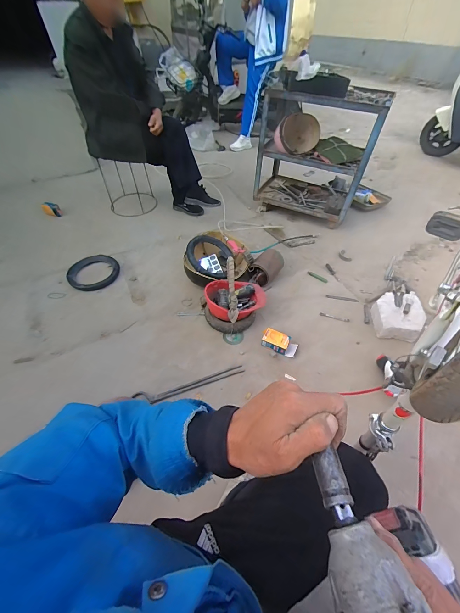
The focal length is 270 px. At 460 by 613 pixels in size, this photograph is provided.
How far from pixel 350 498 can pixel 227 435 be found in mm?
117

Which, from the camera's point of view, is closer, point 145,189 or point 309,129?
point 309,129

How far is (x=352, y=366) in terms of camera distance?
1.074 meters

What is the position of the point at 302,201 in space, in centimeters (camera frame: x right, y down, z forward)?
(50.6, -73.0, 185.2)

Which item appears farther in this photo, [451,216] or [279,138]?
[279,138]

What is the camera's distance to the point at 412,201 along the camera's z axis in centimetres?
222.4

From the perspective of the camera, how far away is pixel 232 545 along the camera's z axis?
17.00 inches

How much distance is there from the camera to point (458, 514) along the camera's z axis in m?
0.779

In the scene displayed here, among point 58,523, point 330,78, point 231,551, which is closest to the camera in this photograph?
point 58,523

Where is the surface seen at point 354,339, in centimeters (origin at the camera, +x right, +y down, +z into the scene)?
(56.0, 15.0, 119.6)

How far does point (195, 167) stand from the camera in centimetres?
167.4

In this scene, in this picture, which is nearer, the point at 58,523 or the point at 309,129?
the point at 58,523

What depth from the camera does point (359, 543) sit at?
0.191 m

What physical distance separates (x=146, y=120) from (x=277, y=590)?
1939 mm

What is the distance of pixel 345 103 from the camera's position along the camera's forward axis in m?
1.385

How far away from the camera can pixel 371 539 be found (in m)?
0.190

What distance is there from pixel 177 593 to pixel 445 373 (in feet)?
0.967

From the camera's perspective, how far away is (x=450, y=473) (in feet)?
2.748

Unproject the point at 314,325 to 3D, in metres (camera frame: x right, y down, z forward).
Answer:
(0.403, 0.091, 1.266)

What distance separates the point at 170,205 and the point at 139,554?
208.3cm

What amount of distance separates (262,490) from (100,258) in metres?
1.536

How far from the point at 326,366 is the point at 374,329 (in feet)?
1.143

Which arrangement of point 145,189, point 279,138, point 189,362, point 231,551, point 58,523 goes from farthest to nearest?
point 145,189, point 279,138, point 189,362, point 231,551, point 58,523
